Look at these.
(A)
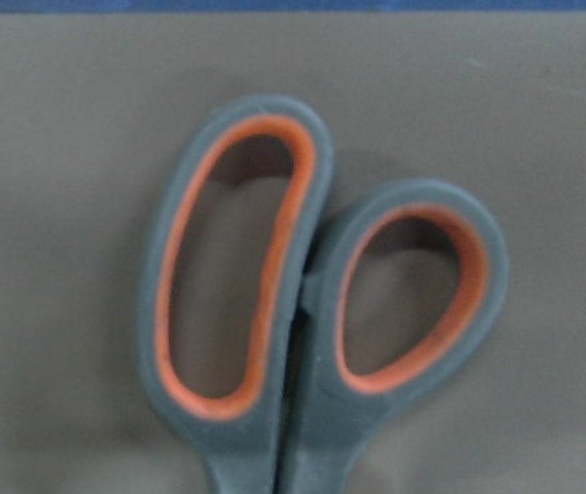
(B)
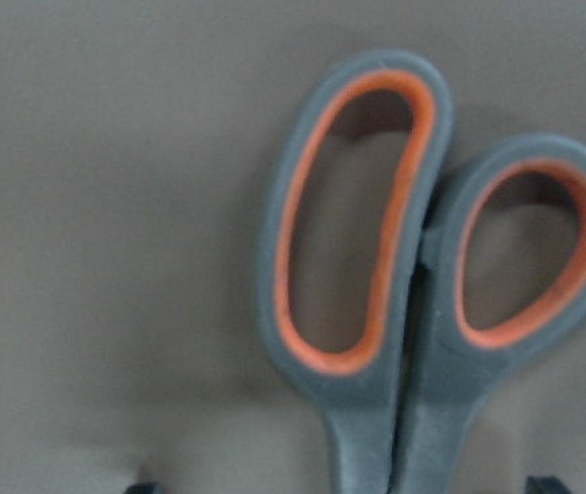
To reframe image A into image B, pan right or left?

Left.

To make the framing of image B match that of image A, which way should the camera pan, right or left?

Right.

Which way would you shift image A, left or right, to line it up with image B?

Right.

